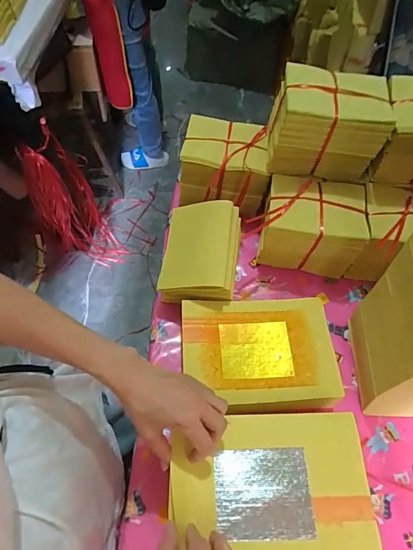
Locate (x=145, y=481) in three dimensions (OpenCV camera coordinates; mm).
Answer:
(-91, 310, 541)

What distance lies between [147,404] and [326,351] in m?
0.299

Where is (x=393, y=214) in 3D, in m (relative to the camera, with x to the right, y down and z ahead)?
(0.309, -0.100, 0.595)

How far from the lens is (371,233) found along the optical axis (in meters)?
0.588

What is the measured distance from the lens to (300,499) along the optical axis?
40.7 centimetres

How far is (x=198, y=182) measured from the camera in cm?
67.7

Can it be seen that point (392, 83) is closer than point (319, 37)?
Yes

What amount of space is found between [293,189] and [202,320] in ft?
0.869

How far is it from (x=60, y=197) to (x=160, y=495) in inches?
37.70

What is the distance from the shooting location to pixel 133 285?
1496 mm

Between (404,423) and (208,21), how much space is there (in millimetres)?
2016

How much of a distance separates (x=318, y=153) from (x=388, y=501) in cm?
52.3

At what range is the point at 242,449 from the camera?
431 millimetres

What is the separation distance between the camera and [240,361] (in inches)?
21.31

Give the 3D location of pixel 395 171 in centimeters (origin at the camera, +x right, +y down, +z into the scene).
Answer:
(31.9, -17.5, 60.8)

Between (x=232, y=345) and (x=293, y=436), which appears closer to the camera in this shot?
(x=293, y=436)

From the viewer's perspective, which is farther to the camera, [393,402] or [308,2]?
[308,2]

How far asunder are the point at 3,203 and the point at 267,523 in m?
1.291

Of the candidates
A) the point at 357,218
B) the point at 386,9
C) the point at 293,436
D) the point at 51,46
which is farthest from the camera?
the point at 51,46

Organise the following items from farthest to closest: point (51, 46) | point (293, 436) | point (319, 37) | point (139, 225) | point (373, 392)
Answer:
point (139, 225) > point (319, 37) > point (51, 46) > point (373, 392) > point (293, 436)

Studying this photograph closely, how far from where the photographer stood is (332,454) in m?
0.430

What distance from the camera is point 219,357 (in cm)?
54.0

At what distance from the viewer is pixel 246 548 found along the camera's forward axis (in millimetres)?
382
